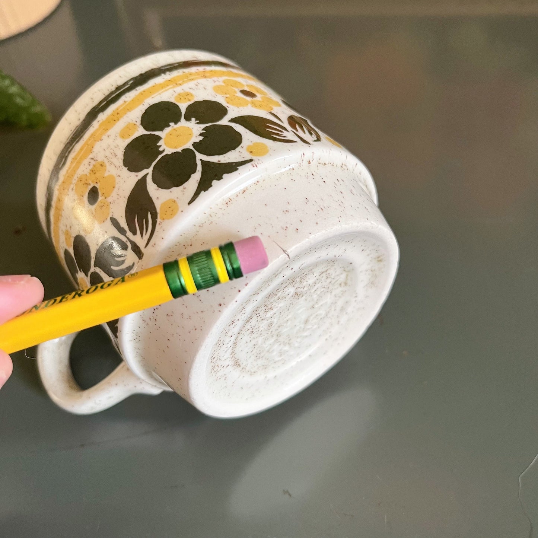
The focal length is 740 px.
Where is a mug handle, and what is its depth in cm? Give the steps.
Position in the image: (70, 388)
Opposite edges: (37, 365), (158, 394)
Span in the image = √((158 − 37)² + (394 − 365)²) = 124 px
True span ≈ 3.3 cm
Depth = focal length × true span / span in the image = 740 × 3.3 / 124 = 19.7 cm
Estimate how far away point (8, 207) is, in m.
0.251
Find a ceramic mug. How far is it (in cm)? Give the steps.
Position in the image: (196, 198)
Opposite edges: (101, 80), (314, 379)
Span in the image = √((314 − 101)² + (379 − 80)²) = 367 px
True span ≈ 8.4 cm
Depth = focal length × true span / span in the image = 740 × 8.4 / 367 = 16.9 cm
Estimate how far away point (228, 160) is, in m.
0.160
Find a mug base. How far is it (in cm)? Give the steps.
Position in the image: (292, 324)
Opposite edges: (199, 408), (391, 236)
Span in the image = √((391 − 199)² + (408 − 236)²) = 258 px
True span ≈ 6.5 cm
Depth = focal length × true span / span in the image = 740 × 6.5 / 258 = 18.6 cm
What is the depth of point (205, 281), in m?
0.148
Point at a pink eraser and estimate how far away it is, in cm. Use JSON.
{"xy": [251, 254], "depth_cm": 14.7}
